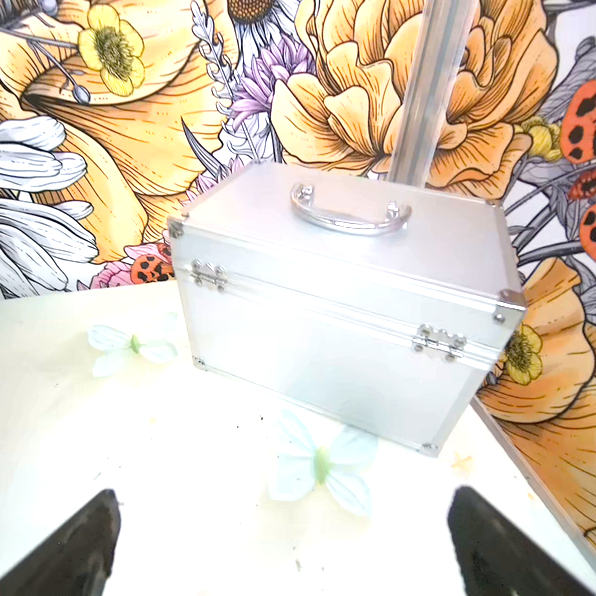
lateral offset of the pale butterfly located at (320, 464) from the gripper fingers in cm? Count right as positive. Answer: +3.0
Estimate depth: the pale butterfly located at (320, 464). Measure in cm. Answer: 29.5
